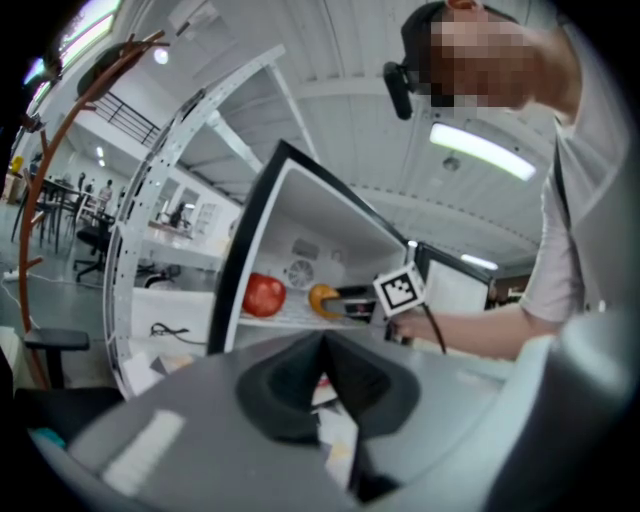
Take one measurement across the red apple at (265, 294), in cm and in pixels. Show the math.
True size ≈ 6.7 cm
Opposite edges: (259, 317), (270, 276)
Size in pixels = √((270 - 259)² + (317 - 276)²) = 42 px
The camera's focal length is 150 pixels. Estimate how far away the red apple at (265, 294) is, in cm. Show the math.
Depth = focal length · true size / size in pixels = 150 · 6.7 / 42 = 23.9 cm
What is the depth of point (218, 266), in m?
0.50
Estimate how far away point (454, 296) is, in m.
0.37
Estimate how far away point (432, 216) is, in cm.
254.9
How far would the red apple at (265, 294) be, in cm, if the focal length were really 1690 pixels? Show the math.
Depth = focal length · true size / size in pixels = 1690 · 6.7 / 42 = 269.6 cm
